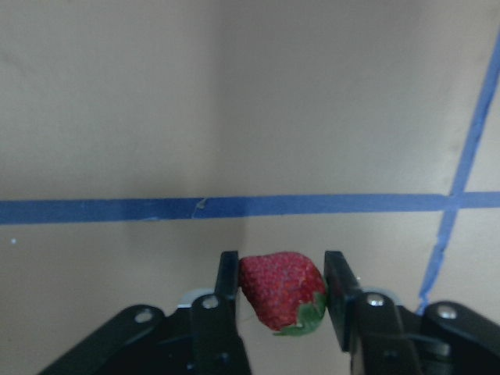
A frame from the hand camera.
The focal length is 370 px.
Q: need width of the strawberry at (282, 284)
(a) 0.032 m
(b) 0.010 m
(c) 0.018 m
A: a
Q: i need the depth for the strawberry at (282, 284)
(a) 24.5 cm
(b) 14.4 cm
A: b
